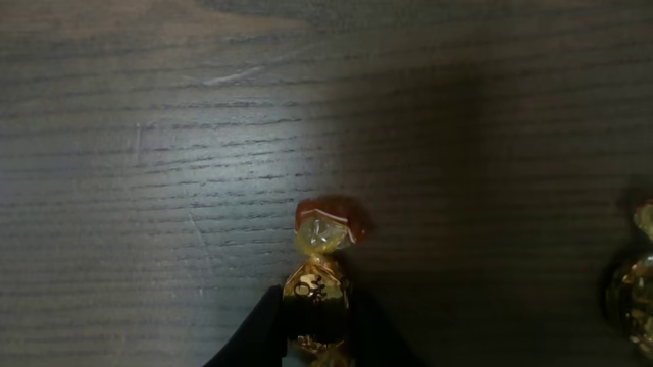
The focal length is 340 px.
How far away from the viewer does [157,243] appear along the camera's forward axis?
9.9cm

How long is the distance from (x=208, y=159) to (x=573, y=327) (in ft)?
0.376

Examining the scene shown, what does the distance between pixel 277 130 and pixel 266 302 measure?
0.046 meters

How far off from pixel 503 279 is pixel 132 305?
110 millimetres

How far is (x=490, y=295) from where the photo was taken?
0.310ft

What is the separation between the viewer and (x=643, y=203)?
0.086 metres

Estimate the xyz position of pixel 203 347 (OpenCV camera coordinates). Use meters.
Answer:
(-0.037, 0.049, 0.101)

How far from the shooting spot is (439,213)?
3.69 inches

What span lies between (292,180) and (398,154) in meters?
0.031

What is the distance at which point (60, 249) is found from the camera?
0.101 meters

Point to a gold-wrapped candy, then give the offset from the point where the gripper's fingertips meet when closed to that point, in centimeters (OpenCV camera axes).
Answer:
(321, 269), offset (-0.1, -0.9, -1.2)

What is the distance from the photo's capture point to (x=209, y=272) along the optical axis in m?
0.099

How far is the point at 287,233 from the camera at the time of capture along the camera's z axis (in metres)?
0.097

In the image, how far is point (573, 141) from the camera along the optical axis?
0.296 ft

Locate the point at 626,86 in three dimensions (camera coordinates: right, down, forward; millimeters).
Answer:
(81, -27, 89)
